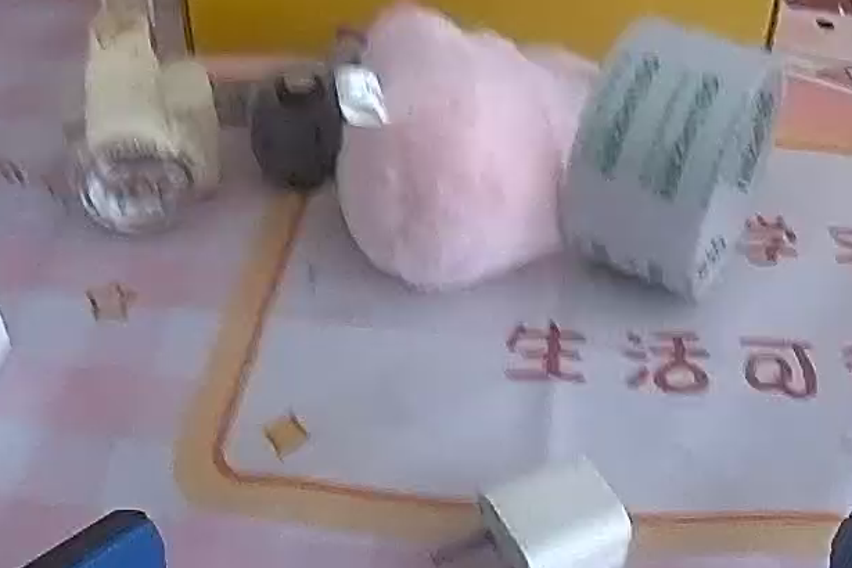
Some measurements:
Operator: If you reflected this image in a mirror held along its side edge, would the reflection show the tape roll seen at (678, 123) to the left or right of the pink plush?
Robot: Left
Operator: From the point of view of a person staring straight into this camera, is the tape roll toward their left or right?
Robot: Left
